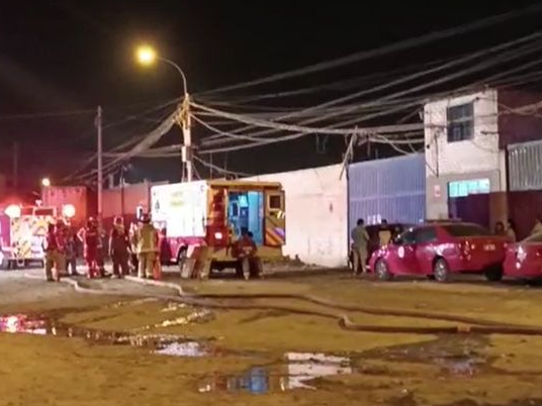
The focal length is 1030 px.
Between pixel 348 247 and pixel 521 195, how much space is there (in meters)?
8.06

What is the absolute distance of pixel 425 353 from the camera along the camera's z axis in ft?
43.3

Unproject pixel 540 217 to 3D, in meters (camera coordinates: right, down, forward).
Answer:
(7.68, 0.42, 29.45)

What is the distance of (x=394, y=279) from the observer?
26.7 meters

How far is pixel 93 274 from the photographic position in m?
30.5

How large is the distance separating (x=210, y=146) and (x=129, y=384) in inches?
1538

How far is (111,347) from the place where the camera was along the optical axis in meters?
14.8

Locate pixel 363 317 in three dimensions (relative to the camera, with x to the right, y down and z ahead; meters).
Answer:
(1.50, 1.86, 16.71)

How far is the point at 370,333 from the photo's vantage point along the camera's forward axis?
1507 cm

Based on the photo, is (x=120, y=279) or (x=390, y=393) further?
(x=120, y=279)

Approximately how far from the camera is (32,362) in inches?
520

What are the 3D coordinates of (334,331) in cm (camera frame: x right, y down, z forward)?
(96, 195, 1562)

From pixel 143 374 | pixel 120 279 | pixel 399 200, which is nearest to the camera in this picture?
pixel 143 374

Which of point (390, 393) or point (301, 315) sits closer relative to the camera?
point (390, 393)

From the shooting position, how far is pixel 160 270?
28.9 meters

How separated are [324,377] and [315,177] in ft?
95.0

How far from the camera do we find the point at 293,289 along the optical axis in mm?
22101

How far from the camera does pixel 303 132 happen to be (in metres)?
36.1

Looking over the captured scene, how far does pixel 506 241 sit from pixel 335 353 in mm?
11596

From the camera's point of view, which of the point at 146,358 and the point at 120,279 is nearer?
the point at 146,358

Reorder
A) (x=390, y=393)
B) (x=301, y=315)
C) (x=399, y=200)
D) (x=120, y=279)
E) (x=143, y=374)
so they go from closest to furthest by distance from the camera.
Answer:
(x=390, y=393), (x=143, y=374), (x=301, y=315), (x=120, y=279), (x=399, y=200)

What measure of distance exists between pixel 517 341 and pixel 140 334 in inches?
243

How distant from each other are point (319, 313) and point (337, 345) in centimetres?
313
